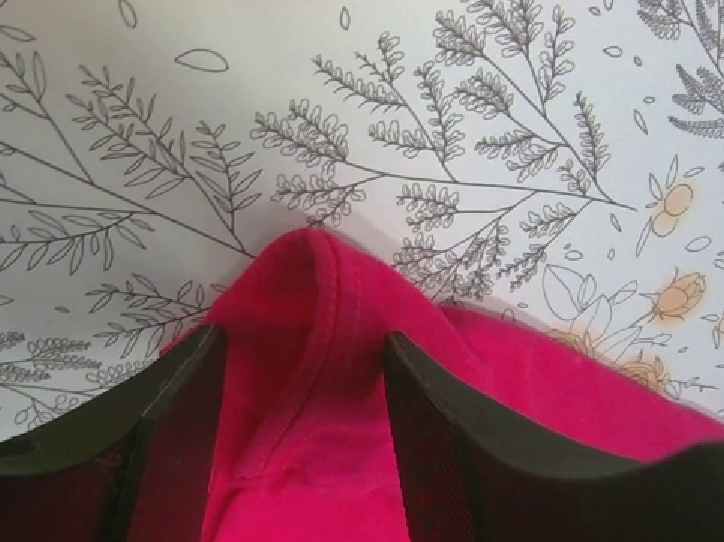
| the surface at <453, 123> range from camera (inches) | 6.1 |
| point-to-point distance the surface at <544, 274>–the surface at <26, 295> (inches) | 5.8 |
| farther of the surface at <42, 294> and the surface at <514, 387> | surface at <514, 387> |
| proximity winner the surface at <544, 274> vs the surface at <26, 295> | surface at <26, 295> |
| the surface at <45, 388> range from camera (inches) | 5.8 |
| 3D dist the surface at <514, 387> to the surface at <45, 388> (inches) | 5.3 |
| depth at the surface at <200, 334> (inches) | 5.3 |
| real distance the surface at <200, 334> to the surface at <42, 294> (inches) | 1.6 |
